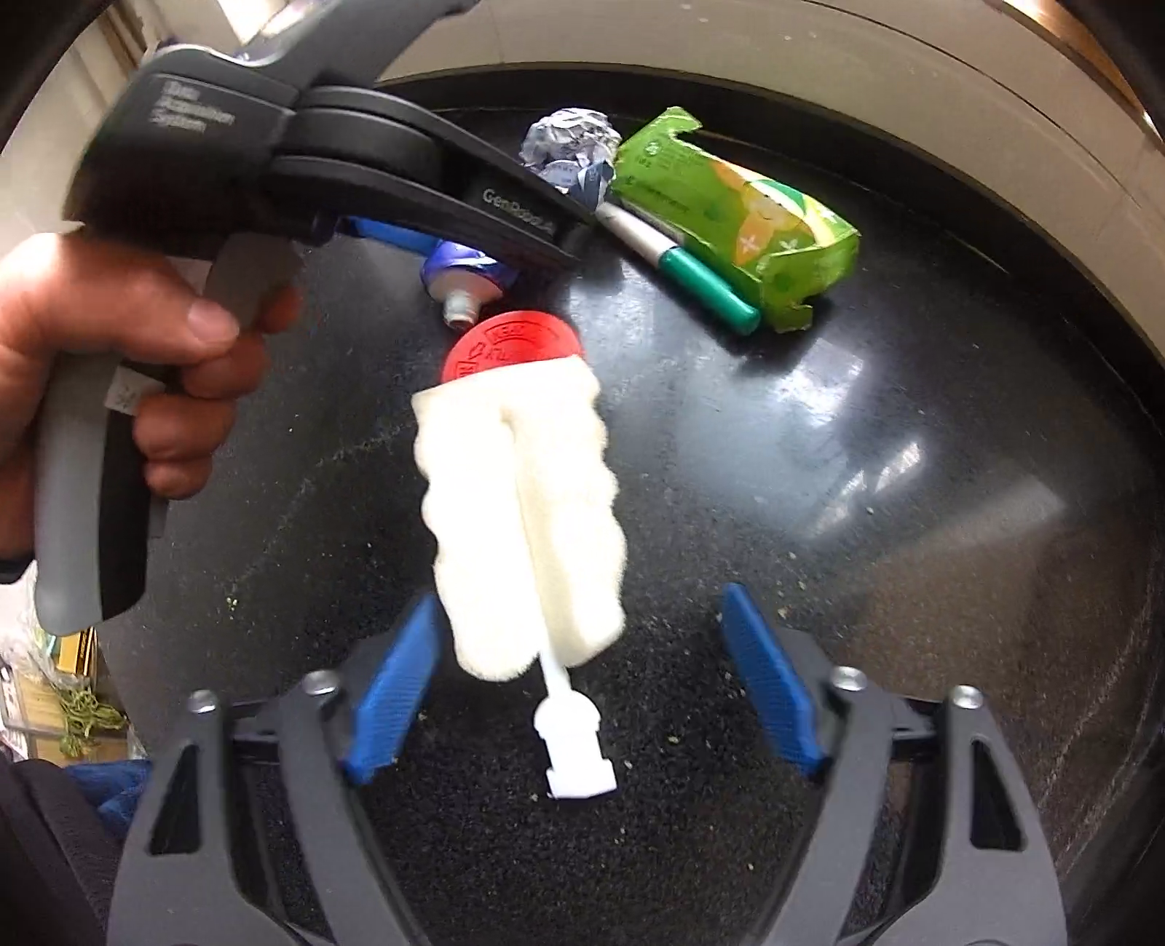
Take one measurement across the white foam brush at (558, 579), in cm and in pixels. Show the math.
Physical size ≈ 4.6 cm
Opposite edges: (440, 597), (622, 570)
Size in pixels = √((622 − 440)² + (597 − 570)²) = 184 px
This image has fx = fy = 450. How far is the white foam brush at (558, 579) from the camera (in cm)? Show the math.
Distance from the camera = focal length × physical size / size in pixels = 450 × 4.6 / 184 = 11.2 cm
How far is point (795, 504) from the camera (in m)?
0.14
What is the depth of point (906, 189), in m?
0.17
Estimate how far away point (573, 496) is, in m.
0.11
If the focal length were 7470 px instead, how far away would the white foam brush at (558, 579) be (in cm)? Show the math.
Distance from the camera = focal length × physical size / size in pixels = 7470 × 4.6 / 184 = 186.8 cm
